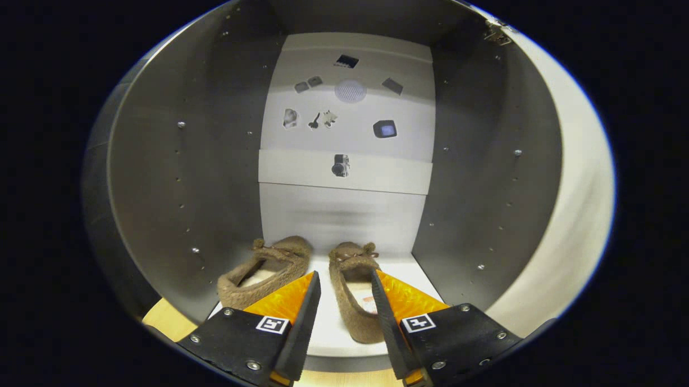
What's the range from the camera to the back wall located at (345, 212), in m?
The depth is 0.350 metres.

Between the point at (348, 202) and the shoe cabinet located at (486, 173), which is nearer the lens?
The shoe cabinet located at (486, 173), by the look of it.

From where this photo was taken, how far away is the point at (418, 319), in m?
Roughly 0.061 metres from the viewpoint.

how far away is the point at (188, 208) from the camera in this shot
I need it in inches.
Approximately 5.7 inches.

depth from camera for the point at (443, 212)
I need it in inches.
I'd say 10.9 inches.

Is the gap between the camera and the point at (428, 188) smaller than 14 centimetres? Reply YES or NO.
NO

